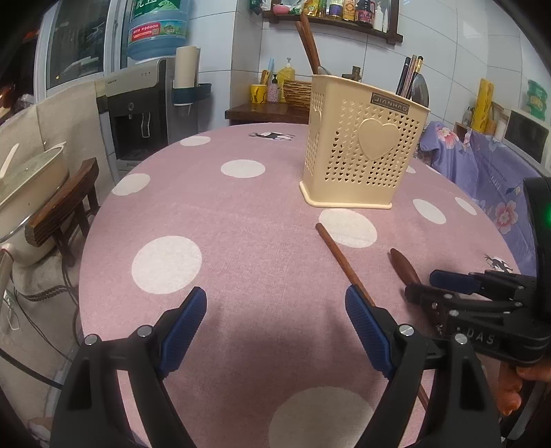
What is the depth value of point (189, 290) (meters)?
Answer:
0.16 metres
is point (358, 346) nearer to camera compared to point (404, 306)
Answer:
Yes
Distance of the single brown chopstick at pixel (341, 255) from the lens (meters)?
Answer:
0.19 metres
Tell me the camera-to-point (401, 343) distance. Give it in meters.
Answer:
0.06 metres
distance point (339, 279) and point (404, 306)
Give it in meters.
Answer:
0.07 metres
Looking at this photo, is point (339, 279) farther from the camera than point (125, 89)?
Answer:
No
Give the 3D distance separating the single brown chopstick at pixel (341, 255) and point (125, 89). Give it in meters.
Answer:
0.90 metres
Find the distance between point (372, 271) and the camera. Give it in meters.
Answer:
0.19 metres
